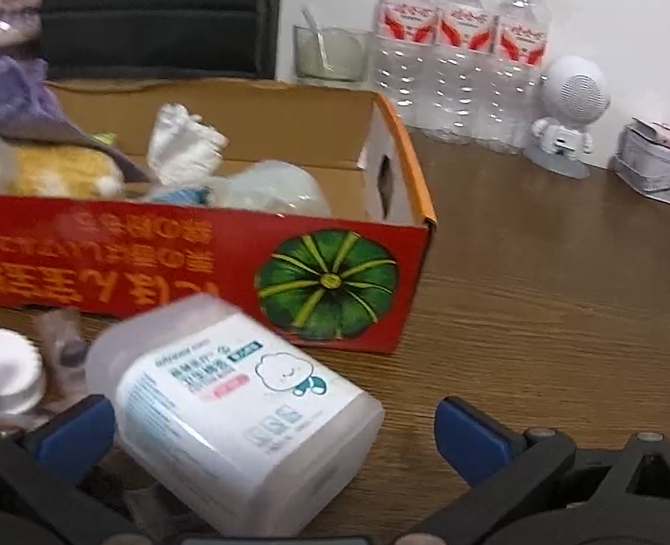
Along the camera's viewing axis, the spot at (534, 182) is 47.3 cm out.
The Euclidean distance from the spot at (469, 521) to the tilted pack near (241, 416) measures 8.3 cm.
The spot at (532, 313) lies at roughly 28.1 cm from the camera.
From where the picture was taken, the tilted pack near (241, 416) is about 13.3 cm away.
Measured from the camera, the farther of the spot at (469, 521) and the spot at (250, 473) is the spot at (250, 473).
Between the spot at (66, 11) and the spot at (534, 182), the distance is 52.2 cm.
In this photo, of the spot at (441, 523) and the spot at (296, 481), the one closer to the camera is the spot at (441, 523).
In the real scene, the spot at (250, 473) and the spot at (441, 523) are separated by 7.0 cm, point to point.
